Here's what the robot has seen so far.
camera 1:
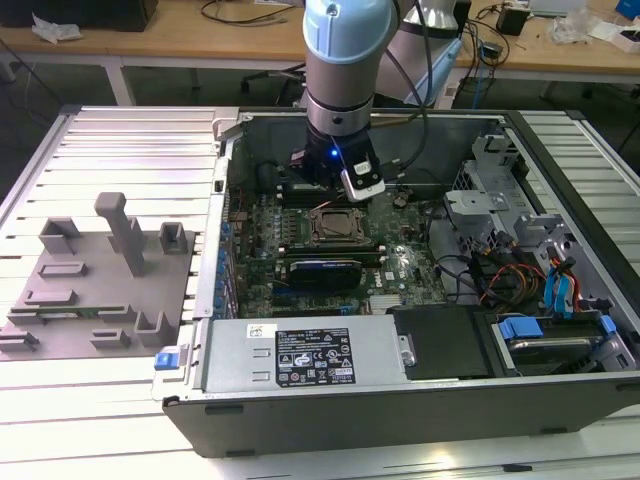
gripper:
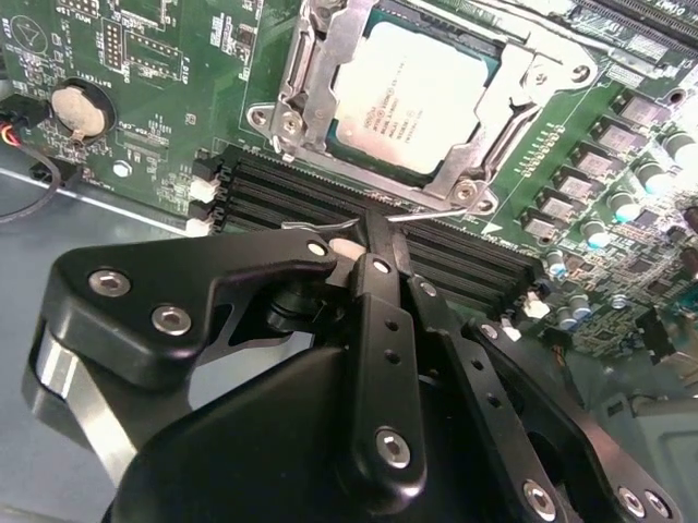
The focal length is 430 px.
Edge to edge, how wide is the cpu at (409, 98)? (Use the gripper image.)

roughly 48 mm

